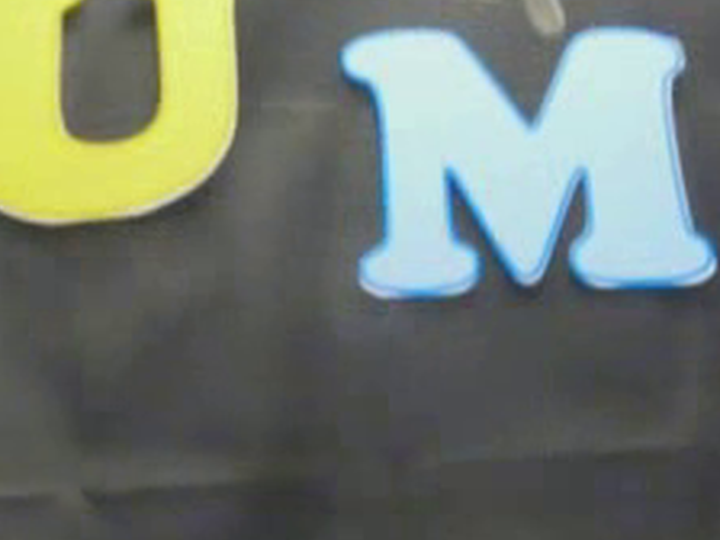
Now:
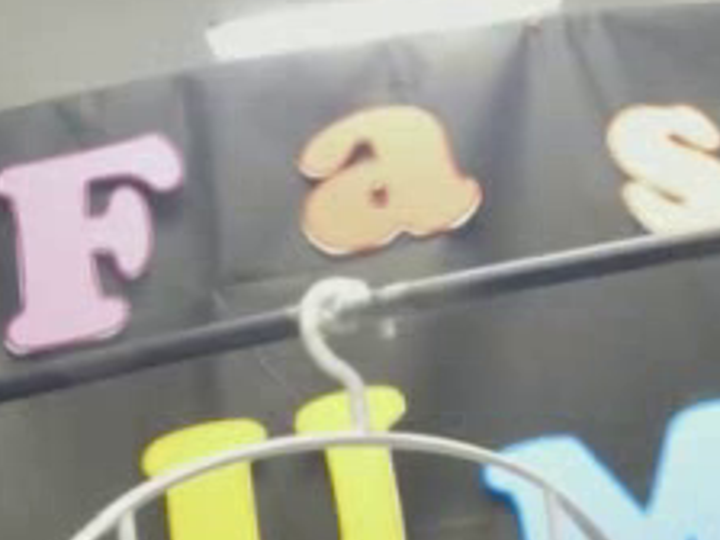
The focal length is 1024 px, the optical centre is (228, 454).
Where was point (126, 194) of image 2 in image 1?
out of view
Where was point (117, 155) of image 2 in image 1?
out of view
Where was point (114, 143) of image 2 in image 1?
out of view
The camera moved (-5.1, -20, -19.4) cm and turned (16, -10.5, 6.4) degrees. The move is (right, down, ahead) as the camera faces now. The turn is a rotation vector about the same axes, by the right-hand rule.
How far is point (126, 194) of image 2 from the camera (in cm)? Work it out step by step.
In image 1: out of view, so can't triangulate
Depth by eye: about 140.9 cm
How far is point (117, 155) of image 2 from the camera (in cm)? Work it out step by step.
In image 1: out of view, so can't triangulate
Depth by eye: about 142.8 cm
